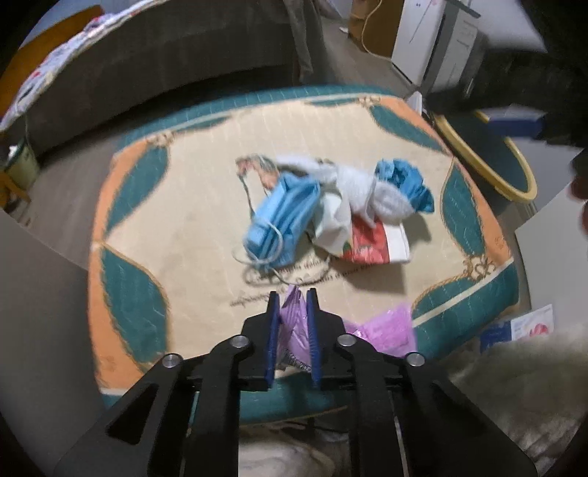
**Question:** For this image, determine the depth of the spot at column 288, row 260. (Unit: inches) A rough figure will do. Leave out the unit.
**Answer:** 7

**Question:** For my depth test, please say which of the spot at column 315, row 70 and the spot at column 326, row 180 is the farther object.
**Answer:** spot at column 315, row 70

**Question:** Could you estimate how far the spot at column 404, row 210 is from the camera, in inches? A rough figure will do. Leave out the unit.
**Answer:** 7

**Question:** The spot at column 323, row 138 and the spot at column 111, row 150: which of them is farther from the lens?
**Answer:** spot at column 111, row 150

